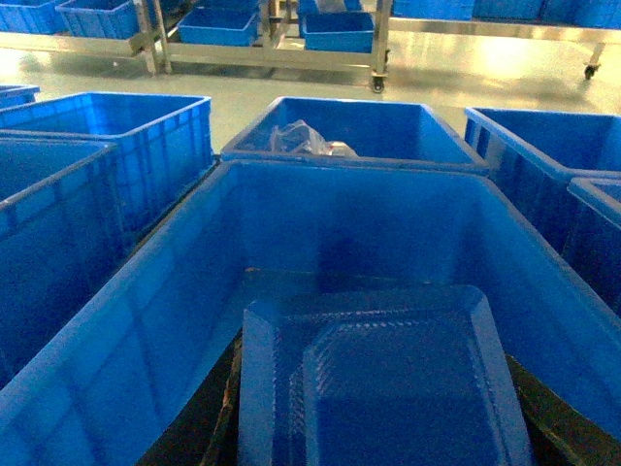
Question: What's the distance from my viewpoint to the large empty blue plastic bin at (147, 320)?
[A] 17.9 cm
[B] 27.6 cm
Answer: [B]

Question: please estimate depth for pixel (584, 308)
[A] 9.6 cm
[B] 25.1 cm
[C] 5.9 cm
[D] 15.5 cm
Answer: [B]

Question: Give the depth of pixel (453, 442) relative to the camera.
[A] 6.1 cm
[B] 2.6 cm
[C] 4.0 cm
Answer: [A]

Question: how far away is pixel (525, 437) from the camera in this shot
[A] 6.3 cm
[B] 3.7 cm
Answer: [A]

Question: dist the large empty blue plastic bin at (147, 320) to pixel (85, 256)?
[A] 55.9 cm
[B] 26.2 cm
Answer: [B]

